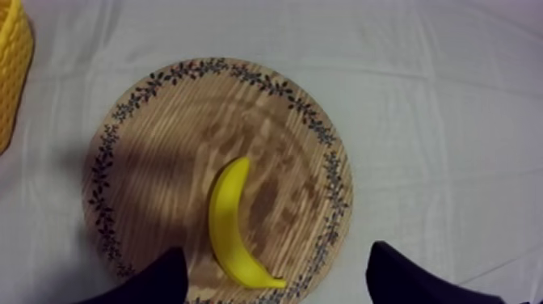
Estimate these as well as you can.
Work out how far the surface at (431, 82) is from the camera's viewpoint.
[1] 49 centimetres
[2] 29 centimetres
1
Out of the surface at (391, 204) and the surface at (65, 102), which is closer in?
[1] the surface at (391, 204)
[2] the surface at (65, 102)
2
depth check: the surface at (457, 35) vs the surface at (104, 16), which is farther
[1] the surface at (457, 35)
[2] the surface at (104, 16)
1
